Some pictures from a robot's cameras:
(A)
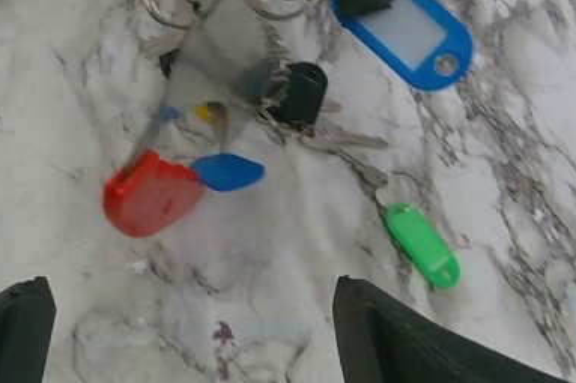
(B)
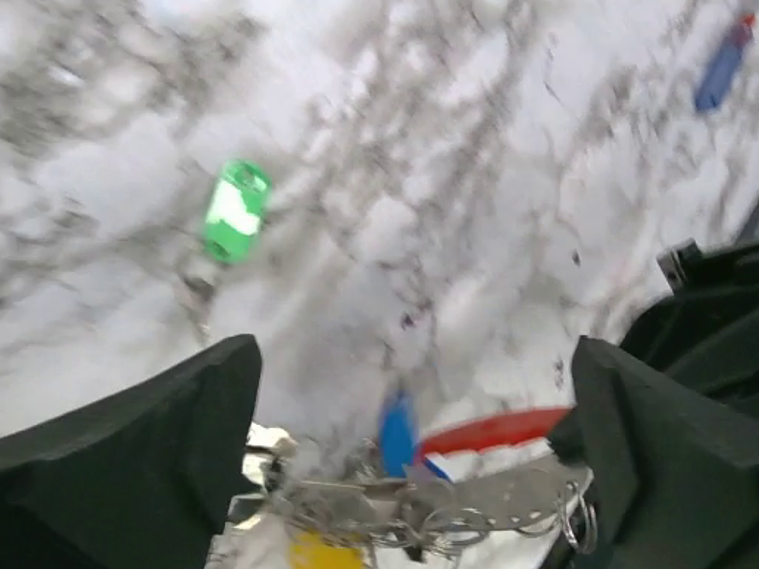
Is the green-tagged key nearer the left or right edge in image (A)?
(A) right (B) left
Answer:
A
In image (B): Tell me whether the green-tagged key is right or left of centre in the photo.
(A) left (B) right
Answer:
A
